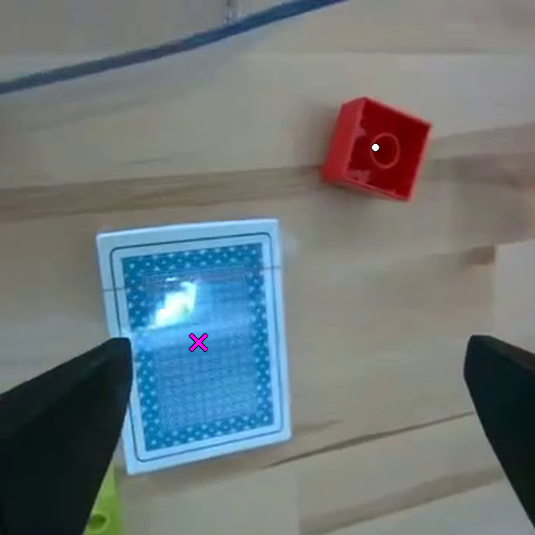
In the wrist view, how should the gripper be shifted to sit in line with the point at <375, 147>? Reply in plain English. Move 0.035 m right and 0.037 m up.
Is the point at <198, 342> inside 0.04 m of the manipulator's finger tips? Nope
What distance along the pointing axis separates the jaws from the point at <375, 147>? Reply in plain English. 0.099 m ahead.
